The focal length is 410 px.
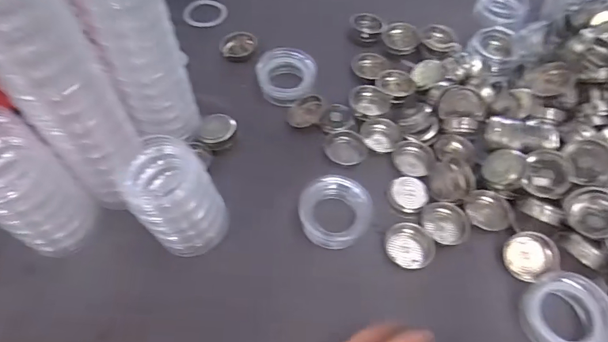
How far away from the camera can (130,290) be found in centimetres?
39.4

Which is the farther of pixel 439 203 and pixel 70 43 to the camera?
pixel 439 203

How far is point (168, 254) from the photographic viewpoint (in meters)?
0.403

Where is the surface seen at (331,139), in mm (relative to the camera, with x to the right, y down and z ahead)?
(31, -35, 462)

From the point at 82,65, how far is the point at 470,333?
398 millimetres

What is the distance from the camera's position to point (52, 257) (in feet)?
1.284

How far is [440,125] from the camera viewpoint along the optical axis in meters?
0.465

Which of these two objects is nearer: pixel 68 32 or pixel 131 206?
pixel 68 32

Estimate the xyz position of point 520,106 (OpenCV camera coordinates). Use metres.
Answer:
(0.245, -0.072, 0.470)

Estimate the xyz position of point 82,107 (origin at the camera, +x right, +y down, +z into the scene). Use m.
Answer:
(-0.176, -0.050, 0.326)

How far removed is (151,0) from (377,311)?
0.337 m

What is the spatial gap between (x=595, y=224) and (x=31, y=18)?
19.55 inches

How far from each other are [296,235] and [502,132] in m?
0.247

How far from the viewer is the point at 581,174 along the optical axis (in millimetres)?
437

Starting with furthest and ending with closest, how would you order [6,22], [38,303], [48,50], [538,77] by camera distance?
1. [538,77]
2. [38,303]
3. [48,50]
4. [6,22]

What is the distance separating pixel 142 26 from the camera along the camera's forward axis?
1.125 feet

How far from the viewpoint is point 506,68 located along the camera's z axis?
0.537 meters

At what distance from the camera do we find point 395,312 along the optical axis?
38.7 centimetres

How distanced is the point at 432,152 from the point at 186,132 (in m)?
0.274

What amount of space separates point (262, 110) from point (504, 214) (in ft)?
0.948

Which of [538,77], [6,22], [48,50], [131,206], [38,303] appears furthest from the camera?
[538,77]

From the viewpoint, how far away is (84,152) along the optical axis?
366 mm

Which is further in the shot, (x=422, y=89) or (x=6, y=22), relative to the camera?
(x=422, y=89)
